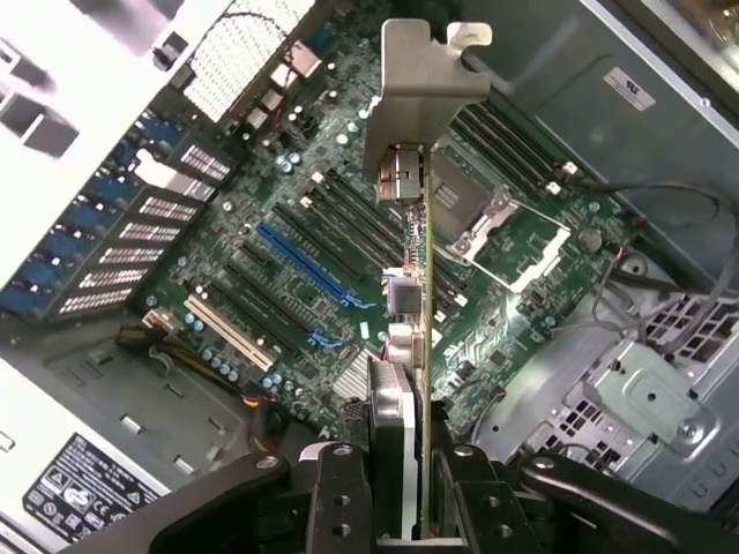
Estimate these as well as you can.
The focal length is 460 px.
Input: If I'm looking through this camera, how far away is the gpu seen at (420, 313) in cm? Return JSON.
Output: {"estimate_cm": 13.8}
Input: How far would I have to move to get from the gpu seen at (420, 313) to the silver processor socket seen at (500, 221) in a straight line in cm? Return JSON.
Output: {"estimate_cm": 24.6}
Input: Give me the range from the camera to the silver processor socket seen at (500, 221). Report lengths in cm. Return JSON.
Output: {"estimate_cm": 36.0}
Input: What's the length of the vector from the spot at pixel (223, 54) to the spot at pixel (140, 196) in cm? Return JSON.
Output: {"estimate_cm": 9.9}
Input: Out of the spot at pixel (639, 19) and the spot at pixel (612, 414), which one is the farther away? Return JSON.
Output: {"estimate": "spot at pixel (612, 414)"}
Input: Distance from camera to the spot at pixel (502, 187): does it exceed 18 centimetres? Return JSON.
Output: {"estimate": true}
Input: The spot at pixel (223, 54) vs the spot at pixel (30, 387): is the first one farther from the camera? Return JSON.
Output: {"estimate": true}
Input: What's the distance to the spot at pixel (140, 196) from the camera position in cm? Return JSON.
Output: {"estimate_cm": 26.4}
